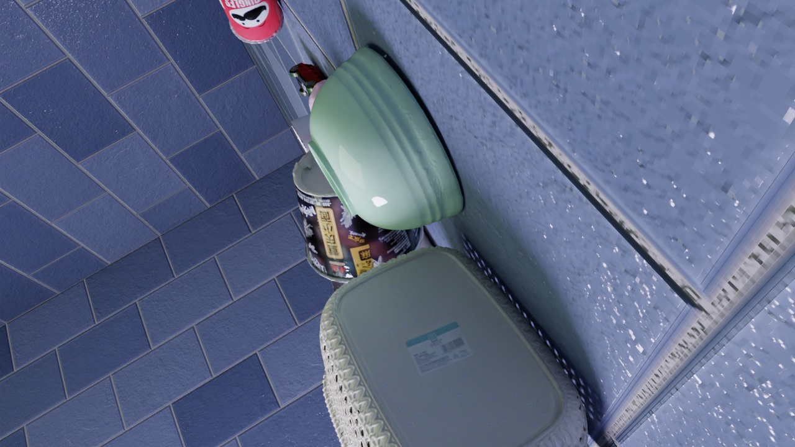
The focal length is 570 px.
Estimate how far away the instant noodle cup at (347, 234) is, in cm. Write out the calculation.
Edge pixels: (295, 165), (417, 247)
Physical size ≈ 16.0 cm
Apparent size = √((417 - 295)² + (247 - 165)²) = 147 px
Depth = focal length × physical size / apparent size = 570 × 16.0 / 147 = 62.0 cm
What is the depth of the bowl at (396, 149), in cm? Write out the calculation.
Edge pixels: (355, 50), (452, 216)
Physical size ≈ 15.0 cm
Apparent size = √((452 - 355)² + (216 - 50)²) = 192 px
Depth = focal length × physical size / apparent size = 570 × 15.0 / 192 = 44.5 cm
